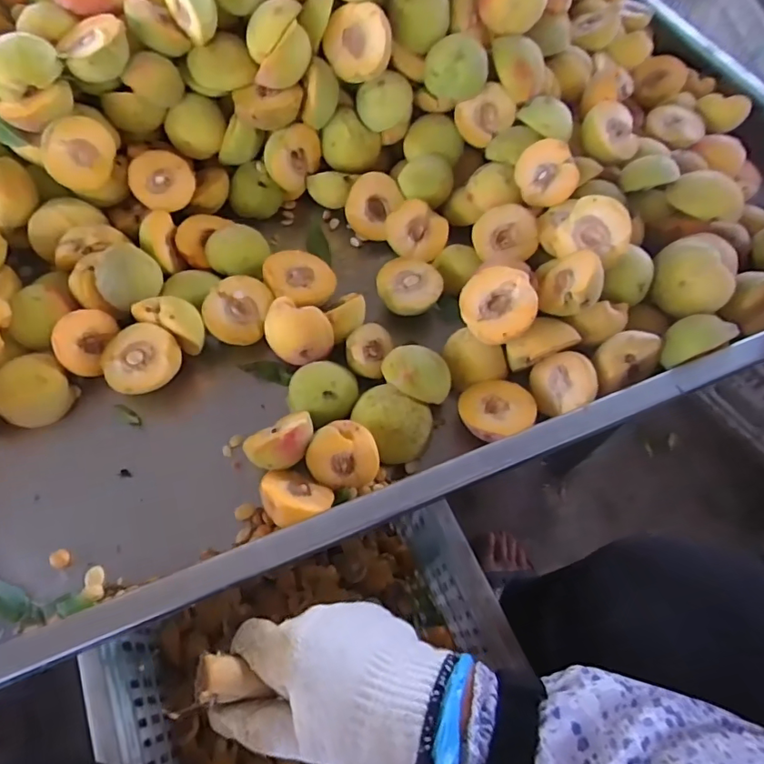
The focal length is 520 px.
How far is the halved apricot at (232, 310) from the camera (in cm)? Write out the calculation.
Opposite edges: (201, 305), (270, 305)
Physical size ~ 6.3 cm
Apparent size = 270 - 201 = 69 px
Distance from the camera = focal length * physical size / apparent size = 520 * 6.3 / 69 = 47.5 cm
